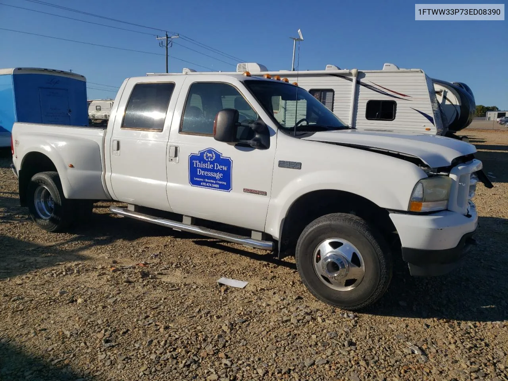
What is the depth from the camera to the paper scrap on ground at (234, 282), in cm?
399.8
